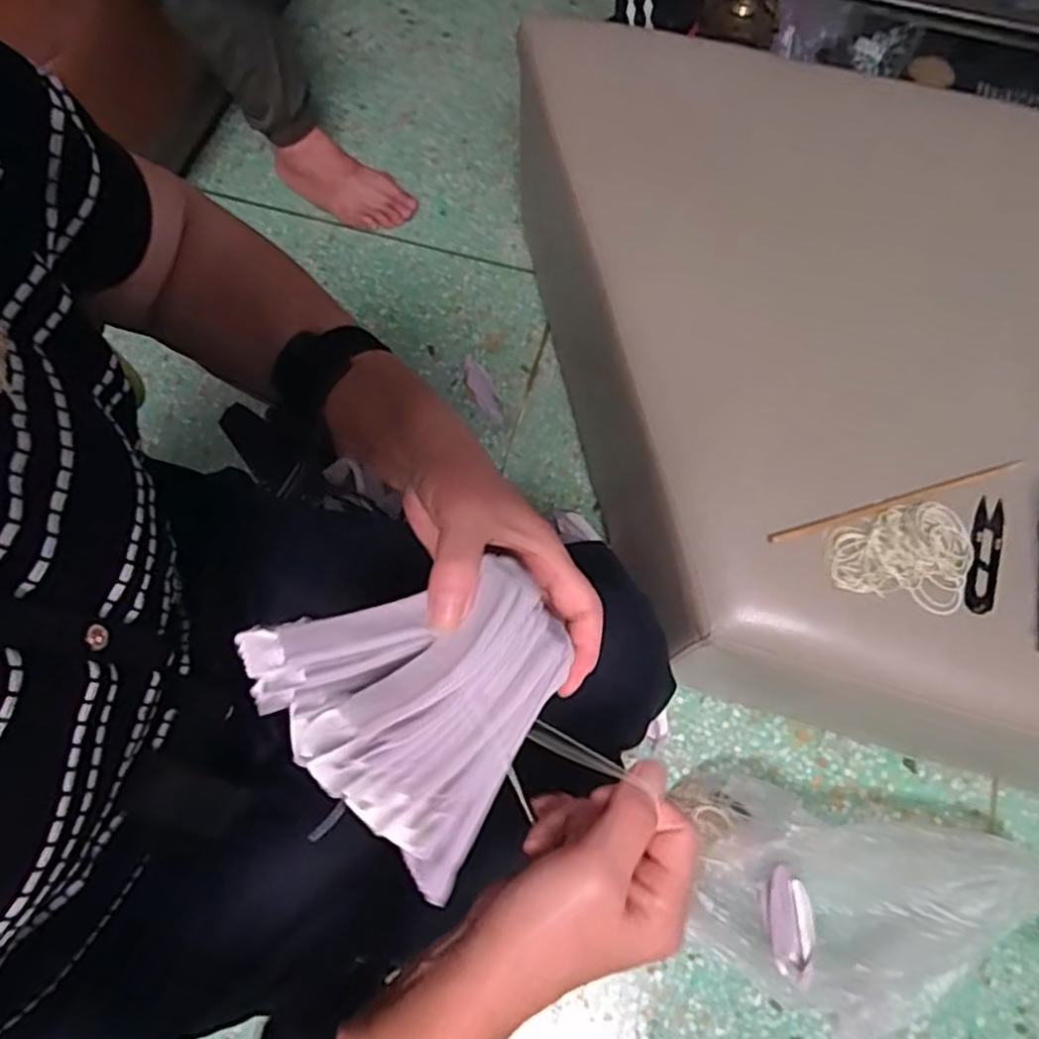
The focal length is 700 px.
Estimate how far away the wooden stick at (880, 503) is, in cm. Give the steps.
Edge pixels: (768, 540), (1018, 465)
Actual size: about 22.0 cm
Size in the image = sqrt((1018 - 768)^2 + (540 - 465)^2) = 261 px
Depth = focal length * actual size / size in the image = 700 * 22.0 / 261 = 59.0 cm
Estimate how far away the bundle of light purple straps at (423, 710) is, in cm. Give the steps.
Edge pixels: (237, 637), (458, 874)
Actual size: about 14.0 cm
Size in the image = sqrt((458 - 237)^2 + (874 - 637)^2) = 324 px
Depth = focal length * actual size / size in the image = 700 * 14.0 / 324 = 30.2 cm
